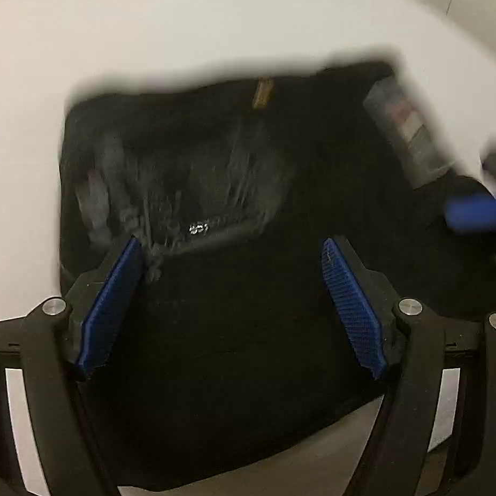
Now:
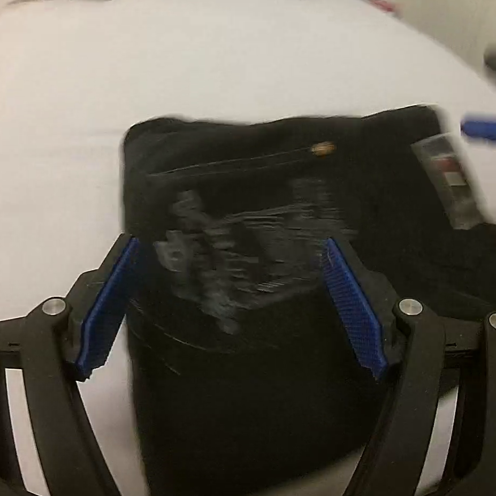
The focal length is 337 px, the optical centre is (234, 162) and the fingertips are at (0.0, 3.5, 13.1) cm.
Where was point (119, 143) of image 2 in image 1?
[64, 118]
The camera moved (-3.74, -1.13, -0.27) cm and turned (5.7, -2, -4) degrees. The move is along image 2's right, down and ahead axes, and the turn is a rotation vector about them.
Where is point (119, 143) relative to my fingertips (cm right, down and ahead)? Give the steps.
Match in image 1: (64, 118)
Lens distortion: too large to triangulate
Depth ≈ 30.6 cm
Right of the camera ≈ -10.9 cm
Down from the camera ≈ -1.8 cm
Offset = (right, down, depth) − fingertips = (-10.9, -1.8, 30.6) − (0.0, 3.5, 13.1) = (-10.9, -5.3, 17.5) cm
Between the fingers? no
